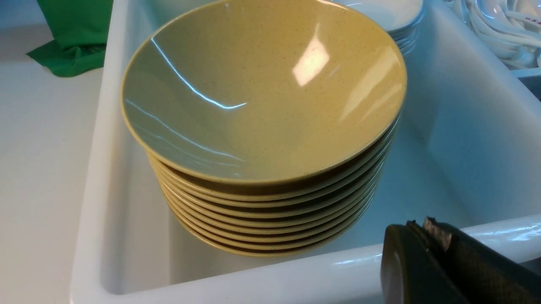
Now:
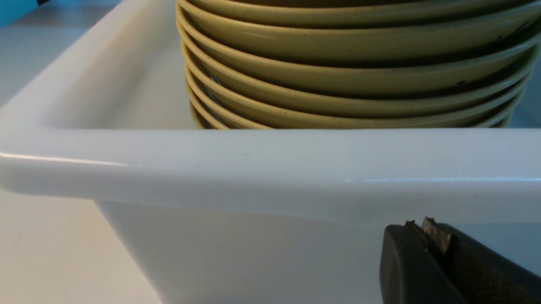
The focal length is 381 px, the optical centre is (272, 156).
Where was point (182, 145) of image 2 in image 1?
[198, 290]
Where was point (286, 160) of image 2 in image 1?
[251, 291]
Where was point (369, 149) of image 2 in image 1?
[289, 275]
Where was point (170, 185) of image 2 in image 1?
out of view
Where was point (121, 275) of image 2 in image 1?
out of view
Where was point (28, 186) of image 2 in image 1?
out of view
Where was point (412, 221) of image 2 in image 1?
on the gripper
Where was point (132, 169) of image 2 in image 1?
out of view
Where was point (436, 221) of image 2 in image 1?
on the gripper
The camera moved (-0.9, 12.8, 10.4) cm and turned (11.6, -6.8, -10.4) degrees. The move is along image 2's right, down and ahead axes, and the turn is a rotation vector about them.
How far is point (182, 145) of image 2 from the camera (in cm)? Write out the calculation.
In image 1: (198, 290)
Lens distortion: small
With the camera's turn undone = (198, 290) rotated by (-11.6, 6.8, 10.4) degrees = (207, 367)
Shift in y = 367 − 145 = 222 px
Pixels from centre = 367 − 156 = 211 px
Depth = (focal length × move down − pixels from centre × move ahead) / shift = (381 × 12.8 − 211 × 10.4) / 222 = (4876.8 − 2194.4) / 222 = 2682.4 / 222 = 12.1 cm
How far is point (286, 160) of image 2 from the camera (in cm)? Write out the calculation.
In image 1: (251, 291)
Lens distortion: small
With the camera's turn undone = (251, 291) rotated by (-11.6, 6.8, 10.4) degrees = (263, 382)
Shift in y = 382 − 160 = 222 px
Pixels from centre = 382 − 156 = 226 px
Depth = (focal length × move down − pixels from centre × move ahead) / shift = (381 × 12.8 − 226 × 10.4) / 222 = (4876.8 − 2350.4) / 222 = 2526.4 / 222 = 11.4 cm
